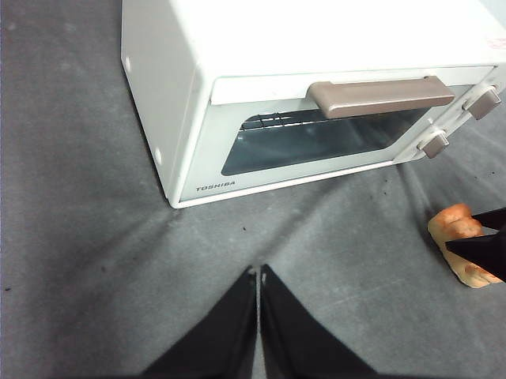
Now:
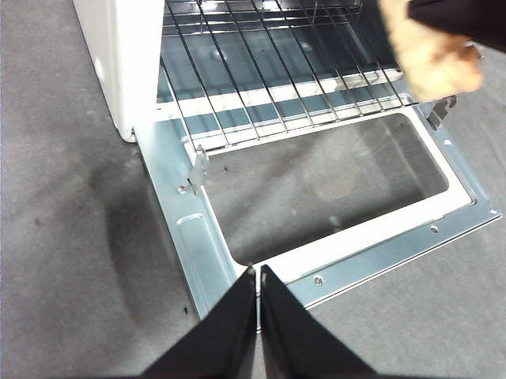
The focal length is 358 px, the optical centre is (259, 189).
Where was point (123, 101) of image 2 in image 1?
[178, 182]
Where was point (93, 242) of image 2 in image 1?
[143, 285]
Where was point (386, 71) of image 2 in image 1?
[372, 152]
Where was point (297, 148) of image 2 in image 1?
[300, 212]
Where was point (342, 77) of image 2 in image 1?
[337, 158]
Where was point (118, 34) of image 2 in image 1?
[186, 145]
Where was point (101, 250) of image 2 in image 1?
[149, 292]
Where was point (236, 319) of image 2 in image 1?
on the gripper
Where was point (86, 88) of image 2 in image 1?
[139, 164]
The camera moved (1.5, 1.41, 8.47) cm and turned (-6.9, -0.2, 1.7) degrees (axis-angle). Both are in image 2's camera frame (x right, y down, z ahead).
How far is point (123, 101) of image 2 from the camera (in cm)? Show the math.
In image 1: (178, 182)
Lens distortion: small
With the camera's turn undone = (178, 182) rotated by (6.9, 0.2, -1.7) degrees = (178, 141)
Disparity in x = 178 − 123 = 55 px
Pixels from centre = 178 − 259 = -81 px
Depth = (focal length × move right − pixels from centre × move ahead) / disparity = (358 × 1.5 − (-81) × 8.47) / 55 = (537 − (-686.07)) / 55 = 1223.07 / 55 = 22.2 cm
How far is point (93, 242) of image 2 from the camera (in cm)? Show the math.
In image 1: (143, 285)
Lens distortion: small
With the camera's turn undone = (143, 285) rotated by (6.9, 0.2, -1.7) degrees = (149, 243)
Disparity in x = 149 − 93 = 56 px
Pixels from centre = 149 − 259 = -110 px
Depth = (focal length × move right − pixels from centre × move ahead) / disparity = (358 × 1.5 − (-110) × 8.47) / 56 = (537 − (-931.7)) / 56 = 1468.7 / 56 = 26.2 cm
